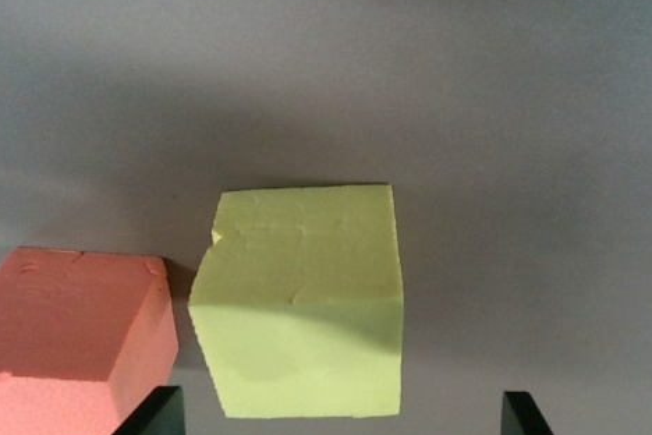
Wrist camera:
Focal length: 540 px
### From the camera, how far is the spare yellow block in centimeters? Use a full sentence.
In camera coordinates, the spare yellow block has a depth of 15.6 centimetres.

### From this photo, how wide is the spare yellow block in centimeters? Use a full sentence.
The physical width of the spare yellow block comes out to 6.2 centimetres.

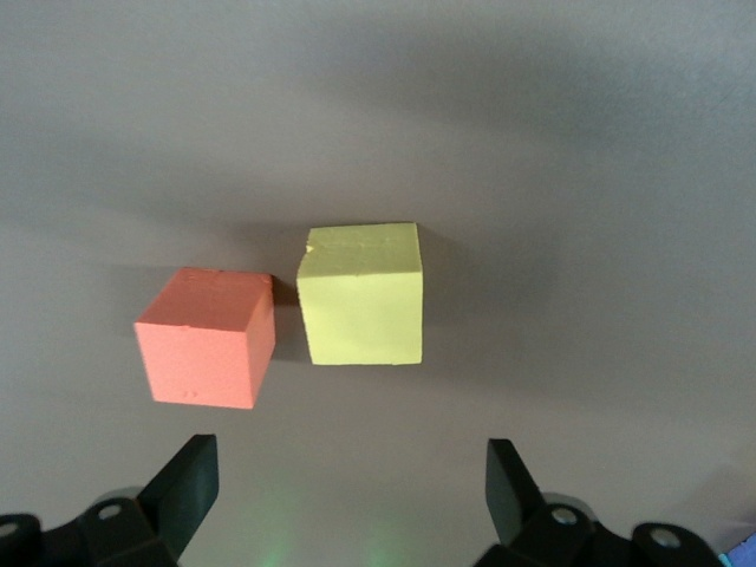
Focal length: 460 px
### From the camera, how far is the loose yellow block at pixel [360, 294] in centimeters? Use a full sentence.
In camera coordinates, the loose yellow block at pixel [360, 294] has a depth of 23.1 centimetres.

### From this photo, how wide is the loose yellow block at pixel [360, 294] in centimeters? Use a full sentence.
The physical width of the loose yellow block at pixel [360, 294] comes out to 6.2 centimetres.

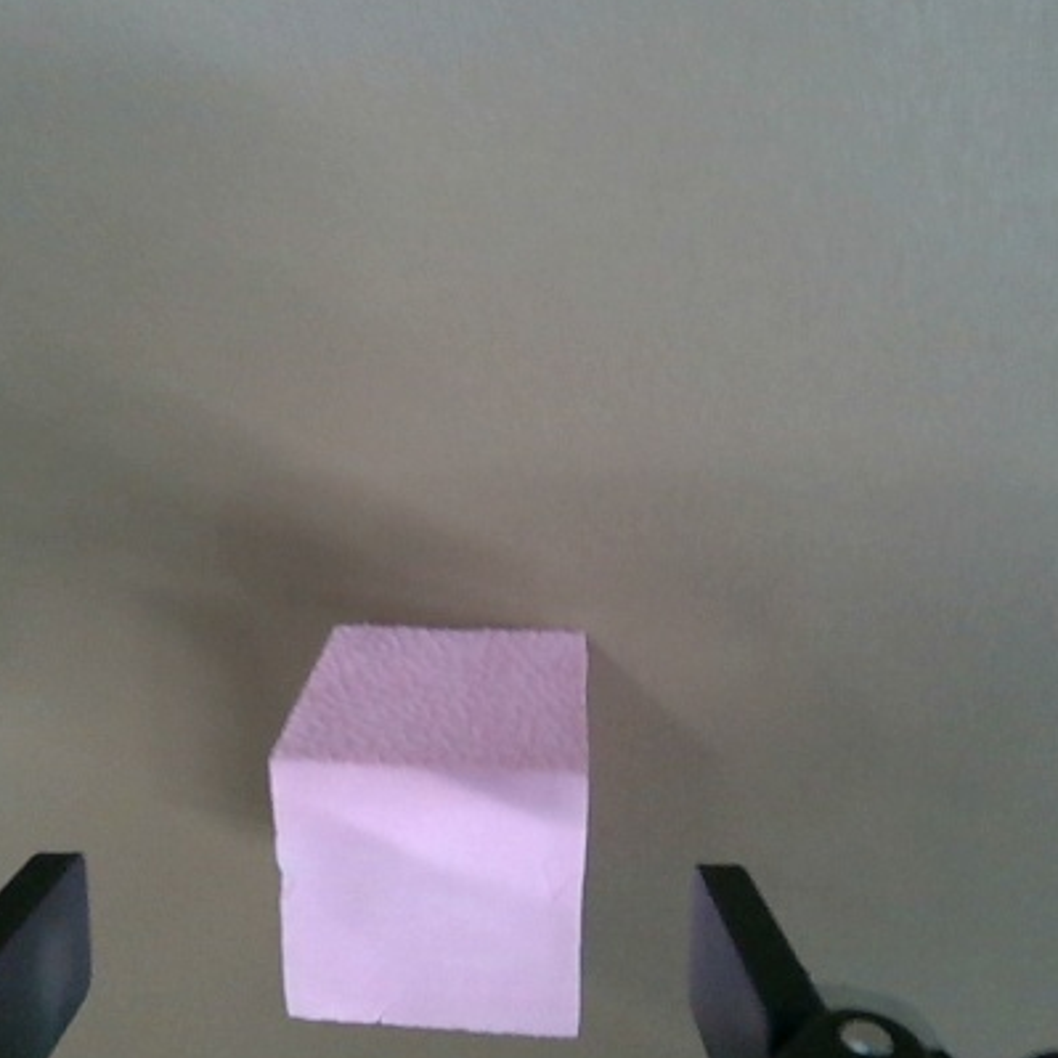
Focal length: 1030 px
### From the camera, how far is the pink block in centimeters? Use a full sentence.
In camera coordinates, the pink block has a depth of 18.9 centimetres.

### From this photo, how wide is the pink block in centimeters? Use a full sentence.
The physical width of the pink block comes out to 5.7 centimetres.

